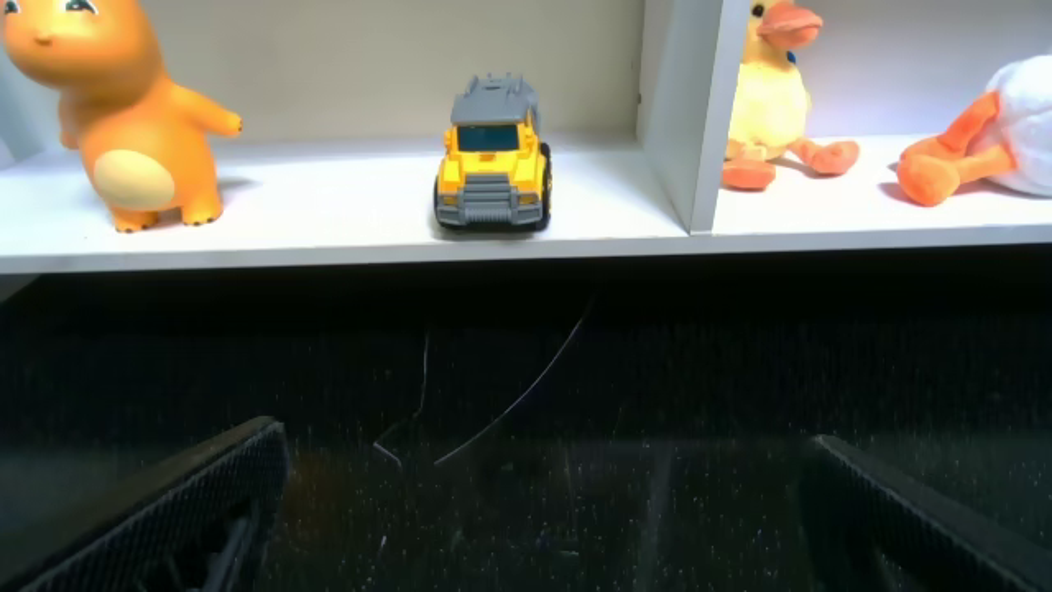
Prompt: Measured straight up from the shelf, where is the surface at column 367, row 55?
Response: About 6.4 centimeters

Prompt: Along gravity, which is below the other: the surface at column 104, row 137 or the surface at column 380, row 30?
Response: The surface at column 104, row 137

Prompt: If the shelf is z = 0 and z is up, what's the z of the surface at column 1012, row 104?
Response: About 5.0 centimeters

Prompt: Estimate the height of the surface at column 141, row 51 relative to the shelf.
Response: About 9.8 centimeters

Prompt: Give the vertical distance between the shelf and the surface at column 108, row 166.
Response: About 4.5 centimeters

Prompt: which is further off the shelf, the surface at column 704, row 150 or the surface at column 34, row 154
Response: The surface at column 704, row 150

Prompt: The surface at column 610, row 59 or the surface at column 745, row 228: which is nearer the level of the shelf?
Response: The surface at column 745, row 228

